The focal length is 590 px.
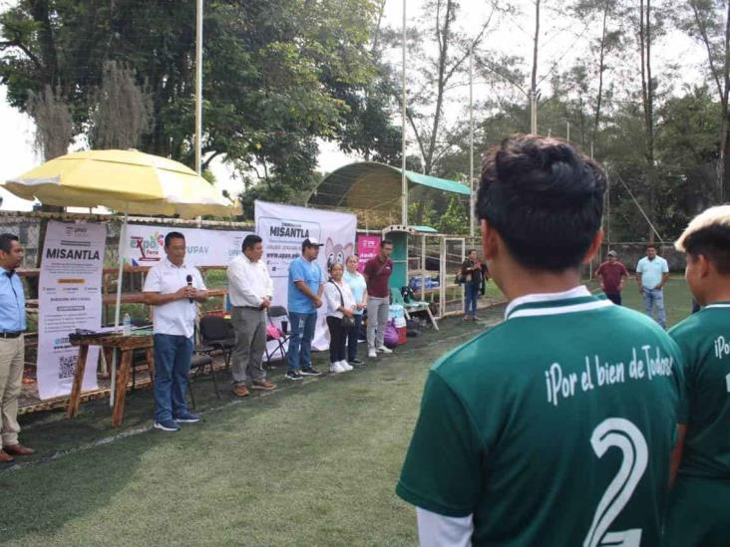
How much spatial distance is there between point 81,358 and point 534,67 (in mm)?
27801

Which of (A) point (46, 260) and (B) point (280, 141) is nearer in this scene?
(A) point (46, 260)

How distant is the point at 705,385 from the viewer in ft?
5.35

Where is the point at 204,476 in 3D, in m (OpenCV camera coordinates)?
(-1.17, 1.49, 4.30)

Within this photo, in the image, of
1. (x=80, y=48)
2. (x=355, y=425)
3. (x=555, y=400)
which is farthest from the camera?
(x=80, y=48)

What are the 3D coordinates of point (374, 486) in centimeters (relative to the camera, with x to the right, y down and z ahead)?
(7, 150, 412)

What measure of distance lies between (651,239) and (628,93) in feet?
27.5

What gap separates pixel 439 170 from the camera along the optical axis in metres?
28.9

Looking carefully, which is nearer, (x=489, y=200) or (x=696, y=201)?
(x=489, y=200)

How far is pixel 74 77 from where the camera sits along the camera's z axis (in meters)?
13.3

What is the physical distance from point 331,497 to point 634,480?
3150 mm

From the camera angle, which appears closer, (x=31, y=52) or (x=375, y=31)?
(x=31, y=52)

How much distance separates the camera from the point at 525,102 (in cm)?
3069

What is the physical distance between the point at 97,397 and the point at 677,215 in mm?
35269

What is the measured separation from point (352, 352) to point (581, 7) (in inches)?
1122

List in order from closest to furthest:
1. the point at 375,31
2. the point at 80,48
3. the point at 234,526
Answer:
1. the point at 234,526
2. the point at 80,48
3. the point at 375,31

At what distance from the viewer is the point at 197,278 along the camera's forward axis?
225 inches

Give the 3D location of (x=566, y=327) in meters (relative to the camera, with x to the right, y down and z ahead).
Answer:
(0.36, 0.10, 1.06)

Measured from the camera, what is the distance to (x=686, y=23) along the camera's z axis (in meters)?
30.8

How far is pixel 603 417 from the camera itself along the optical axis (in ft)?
3.42

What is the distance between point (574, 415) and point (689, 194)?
121ft

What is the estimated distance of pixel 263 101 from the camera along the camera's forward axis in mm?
13805

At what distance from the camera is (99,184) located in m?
5.14
